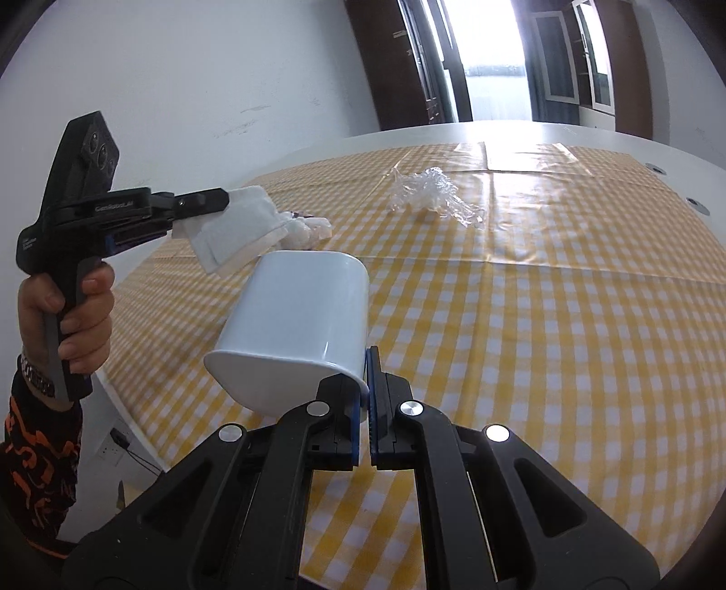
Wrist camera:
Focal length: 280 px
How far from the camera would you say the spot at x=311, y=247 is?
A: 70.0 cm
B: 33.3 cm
B

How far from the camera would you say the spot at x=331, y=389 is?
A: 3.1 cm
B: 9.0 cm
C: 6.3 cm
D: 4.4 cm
B

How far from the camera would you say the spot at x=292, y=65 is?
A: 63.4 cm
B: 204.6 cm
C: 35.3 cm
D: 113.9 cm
D

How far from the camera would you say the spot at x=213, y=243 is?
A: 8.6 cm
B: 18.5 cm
B

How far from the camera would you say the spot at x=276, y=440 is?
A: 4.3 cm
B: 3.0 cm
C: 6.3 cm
C

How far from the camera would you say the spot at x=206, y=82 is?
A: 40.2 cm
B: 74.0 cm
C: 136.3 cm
B

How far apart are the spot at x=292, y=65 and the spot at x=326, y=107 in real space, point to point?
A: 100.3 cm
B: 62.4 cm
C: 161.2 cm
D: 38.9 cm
D

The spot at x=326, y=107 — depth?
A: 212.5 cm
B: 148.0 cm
B

